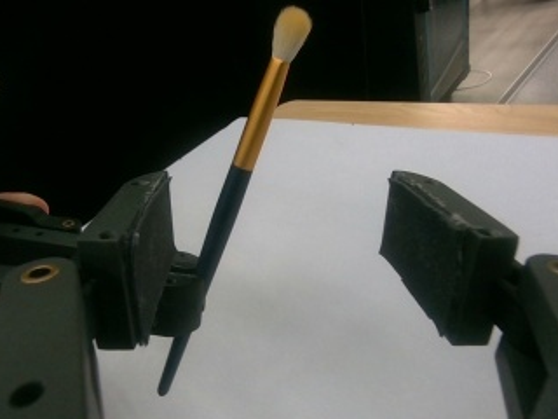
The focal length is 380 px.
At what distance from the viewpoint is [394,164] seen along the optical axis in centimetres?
36.6

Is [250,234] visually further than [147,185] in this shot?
Yes

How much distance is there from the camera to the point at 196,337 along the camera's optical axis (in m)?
0.26

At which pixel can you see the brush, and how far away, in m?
[250, 149], 0.123 m

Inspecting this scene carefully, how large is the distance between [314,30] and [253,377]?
132.7 cm

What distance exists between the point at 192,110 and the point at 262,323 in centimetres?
114.7

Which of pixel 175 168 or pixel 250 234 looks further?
pixel 175 168

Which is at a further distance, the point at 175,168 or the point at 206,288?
the point at 175,168

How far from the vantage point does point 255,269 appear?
30.1cm

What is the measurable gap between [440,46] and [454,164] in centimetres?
150.9

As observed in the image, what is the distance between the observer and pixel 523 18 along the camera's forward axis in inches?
99.30

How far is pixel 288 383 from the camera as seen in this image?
8.56 inches

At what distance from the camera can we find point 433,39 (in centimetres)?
153.1

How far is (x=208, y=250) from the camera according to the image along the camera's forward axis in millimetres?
133

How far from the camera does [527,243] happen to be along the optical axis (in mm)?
253

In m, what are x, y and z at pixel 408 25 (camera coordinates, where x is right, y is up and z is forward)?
(0.441, 0.628, 1.320)

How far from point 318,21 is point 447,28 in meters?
0.68

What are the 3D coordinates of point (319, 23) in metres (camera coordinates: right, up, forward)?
(0.138, 0.633, 1.298)
